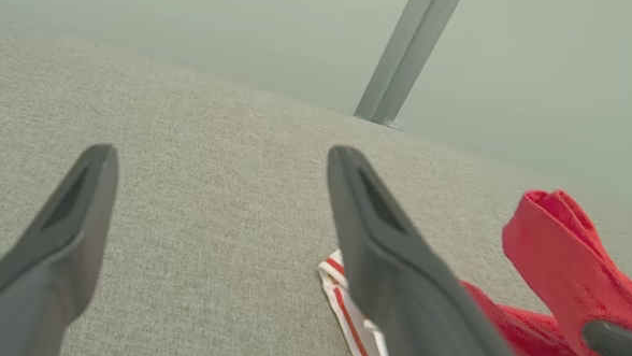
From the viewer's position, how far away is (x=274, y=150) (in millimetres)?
395

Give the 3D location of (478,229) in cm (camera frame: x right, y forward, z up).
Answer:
(11.5, 41.4, -3.6)

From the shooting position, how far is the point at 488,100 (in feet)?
2.522

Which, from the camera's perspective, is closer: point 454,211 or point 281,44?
point 454,211

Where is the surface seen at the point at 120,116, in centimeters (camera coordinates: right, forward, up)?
(-13.6, 35.1, 4.3)

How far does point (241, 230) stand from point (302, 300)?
0.174ft

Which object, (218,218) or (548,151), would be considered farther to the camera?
(548,151)

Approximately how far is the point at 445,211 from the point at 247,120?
163 mm

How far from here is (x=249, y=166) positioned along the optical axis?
0.362m

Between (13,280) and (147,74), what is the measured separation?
0.376 metres

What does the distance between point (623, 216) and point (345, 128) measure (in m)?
0.281

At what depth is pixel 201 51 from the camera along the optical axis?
677mm

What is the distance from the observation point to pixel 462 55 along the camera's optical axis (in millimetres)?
725

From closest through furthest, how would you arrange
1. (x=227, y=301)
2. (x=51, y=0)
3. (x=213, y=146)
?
(x=227, y=301) < (x=213, y=146) < (x=51, y=0)

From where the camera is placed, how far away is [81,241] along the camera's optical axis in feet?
0.269

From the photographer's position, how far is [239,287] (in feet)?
0.894

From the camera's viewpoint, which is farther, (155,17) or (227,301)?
(155,17)

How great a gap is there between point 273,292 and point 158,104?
18.3 cm

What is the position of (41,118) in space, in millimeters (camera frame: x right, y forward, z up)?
(-177, 314, 38)

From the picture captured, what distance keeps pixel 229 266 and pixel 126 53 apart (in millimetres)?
257

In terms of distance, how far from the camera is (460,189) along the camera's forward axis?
45.7 centimetres

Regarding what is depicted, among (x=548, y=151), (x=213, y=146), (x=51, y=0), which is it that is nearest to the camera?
(x=213, y=146)

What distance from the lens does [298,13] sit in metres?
0.663
